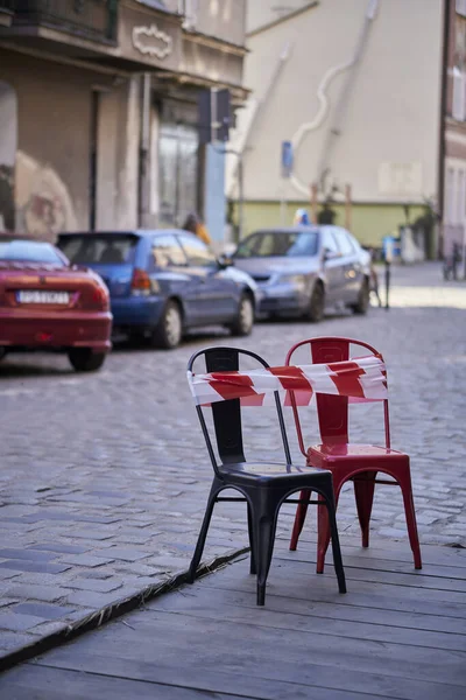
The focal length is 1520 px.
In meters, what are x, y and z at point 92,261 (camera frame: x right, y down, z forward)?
(-1.75, -1.09, 18.94)

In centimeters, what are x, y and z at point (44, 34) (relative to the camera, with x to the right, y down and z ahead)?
(-281, -471, 2277)

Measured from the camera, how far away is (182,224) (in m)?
32.5

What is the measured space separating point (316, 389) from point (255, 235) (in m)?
19.9

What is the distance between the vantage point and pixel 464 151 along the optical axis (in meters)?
58.4

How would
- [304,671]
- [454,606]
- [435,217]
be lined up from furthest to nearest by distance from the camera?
[435,217] → [454,606] → [304,671]

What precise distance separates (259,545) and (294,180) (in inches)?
2012

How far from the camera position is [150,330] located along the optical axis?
18953mm

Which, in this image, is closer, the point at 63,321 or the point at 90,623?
the point at 90,623

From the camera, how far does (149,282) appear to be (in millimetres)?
18719

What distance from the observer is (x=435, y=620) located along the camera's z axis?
5484mm

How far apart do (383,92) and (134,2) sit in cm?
2931

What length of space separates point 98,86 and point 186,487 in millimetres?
19664

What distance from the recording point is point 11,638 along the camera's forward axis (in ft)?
16.3

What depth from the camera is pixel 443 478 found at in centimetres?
891

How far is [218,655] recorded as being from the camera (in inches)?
196

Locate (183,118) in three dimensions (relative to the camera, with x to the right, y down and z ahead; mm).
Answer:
(-1030, -4812, 31672)

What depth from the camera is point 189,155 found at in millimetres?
32562

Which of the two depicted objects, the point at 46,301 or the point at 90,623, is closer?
the point at 90,623

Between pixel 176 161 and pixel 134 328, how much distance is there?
13.4 meters

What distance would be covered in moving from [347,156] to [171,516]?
159 feet

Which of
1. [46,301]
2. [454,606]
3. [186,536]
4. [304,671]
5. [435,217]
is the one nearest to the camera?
[304,671]

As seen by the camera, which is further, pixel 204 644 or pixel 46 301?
pixel 46 301
